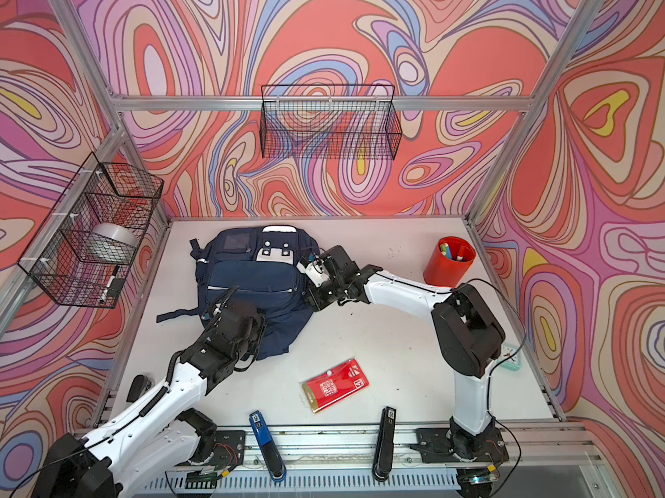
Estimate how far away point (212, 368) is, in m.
0.56
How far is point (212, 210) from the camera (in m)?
1.25
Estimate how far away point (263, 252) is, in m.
0.99
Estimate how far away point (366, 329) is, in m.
0.94
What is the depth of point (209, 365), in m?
0.57
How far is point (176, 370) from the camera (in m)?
0.54
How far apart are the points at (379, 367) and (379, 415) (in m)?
0.12
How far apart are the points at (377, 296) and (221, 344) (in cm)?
32.8
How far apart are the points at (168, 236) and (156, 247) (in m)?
0.07
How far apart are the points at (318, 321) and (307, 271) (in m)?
0.20
